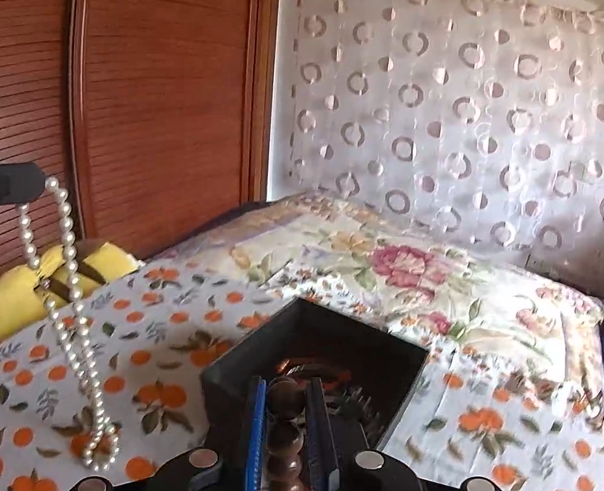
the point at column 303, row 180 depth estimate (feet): 7.8
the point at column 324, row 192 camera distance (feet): 7.7
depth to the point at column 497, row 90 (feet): 5.3
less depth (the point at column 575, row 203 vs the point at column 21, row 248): point at column 21, row 248
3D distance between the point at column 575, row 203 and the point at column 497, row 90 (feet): 2.4
